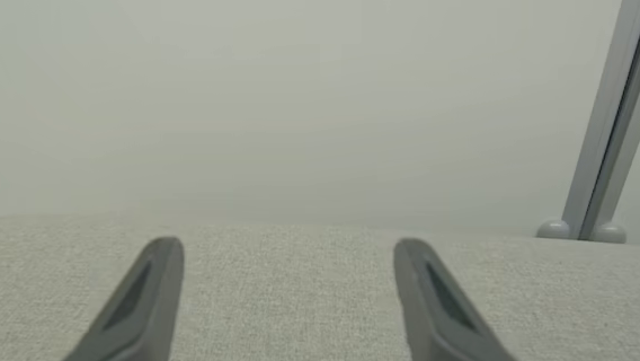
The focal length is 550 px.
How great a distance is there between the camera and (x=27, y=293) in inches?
13.01

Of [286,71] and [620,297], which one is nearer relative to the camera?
[620,297]

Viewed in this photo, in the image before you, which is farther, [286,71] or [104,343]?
[286,71]

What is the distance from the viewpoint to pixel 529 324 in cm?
31.0

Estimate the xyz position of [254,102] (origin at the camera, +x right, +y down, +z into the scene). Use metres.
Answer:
(-0.079, -0.095, 0.683)

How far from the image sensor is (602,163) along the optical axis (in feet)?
2.26

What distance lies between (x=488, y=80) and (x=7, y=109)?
1.983 feet

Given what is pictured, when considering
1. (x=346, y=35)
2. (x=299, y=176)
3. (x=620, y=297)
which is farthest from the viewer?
(x=299, y=176)

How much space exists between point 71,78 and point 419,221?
47.7cm

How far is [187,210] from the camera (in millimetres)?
748

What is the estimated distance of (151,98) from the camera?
0.69 metres

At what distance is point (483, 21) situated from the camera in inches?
24.64

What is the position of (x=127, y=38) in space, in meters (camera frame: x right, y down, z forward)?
(-0.227, -0.168, 0.664)

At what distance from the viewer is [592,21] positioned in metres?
0.62

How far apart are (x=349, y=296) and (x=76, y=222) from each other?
246 millimetres

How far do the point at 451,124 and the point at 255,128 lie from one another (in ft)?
0.79

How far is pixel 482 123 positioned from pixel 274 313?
445 mm

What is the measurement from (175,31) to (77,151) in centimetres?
21.7

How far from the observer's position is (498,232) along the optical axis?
2.390 ft

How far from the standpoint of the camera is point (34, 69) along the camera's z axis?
68.8cm

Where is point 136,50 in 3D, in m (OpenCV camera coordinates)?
(-0.218, -0.156, 0.669)

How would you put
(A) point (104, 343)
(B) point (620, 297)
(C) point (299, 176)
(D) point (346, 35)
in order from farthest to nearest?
(C) point (299, 176), (D) point (346, 35), (B) point (620, 297), (A) point (104, 343)

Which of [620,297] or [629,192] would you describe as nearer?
[620,297]
